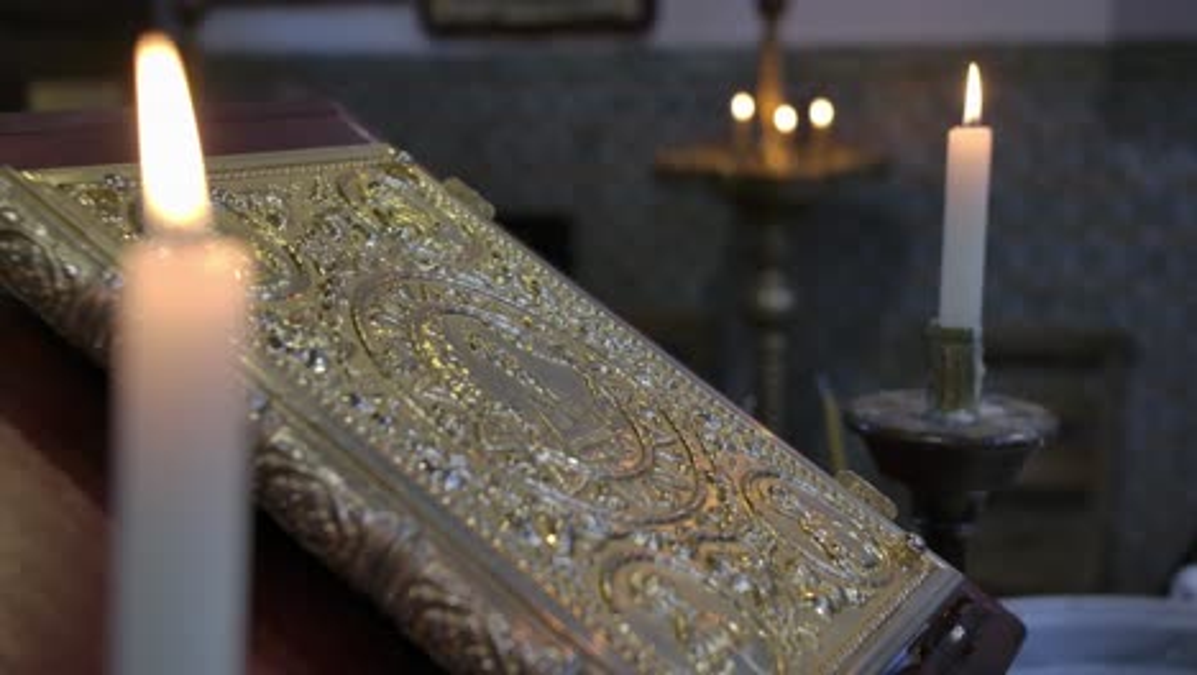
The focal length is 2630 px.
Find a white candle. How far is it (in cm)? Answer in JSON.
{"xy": [965, 216], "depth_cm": 145.0}
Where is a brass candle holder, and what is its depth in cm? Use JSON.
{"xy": [950, 441], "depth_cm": 135.1}
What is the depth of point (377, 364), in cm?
114.1
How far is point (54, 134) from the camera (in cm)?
122.7
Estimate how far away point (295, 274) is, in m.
1.179
